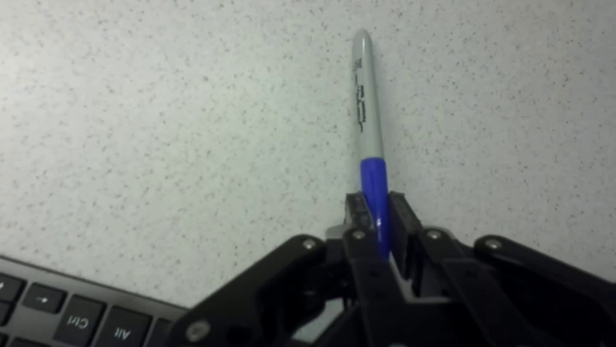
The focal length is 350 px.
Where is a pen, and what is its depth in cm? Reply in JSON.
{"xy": [373, 169], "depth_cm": 17.8}
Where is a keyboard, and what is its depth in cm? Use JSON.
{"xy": [63, 311], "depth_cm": 16.5}
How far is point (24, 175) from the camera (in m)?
0.18
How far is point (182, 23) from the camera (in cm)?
19.7
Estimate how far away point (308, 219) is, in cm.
19.7
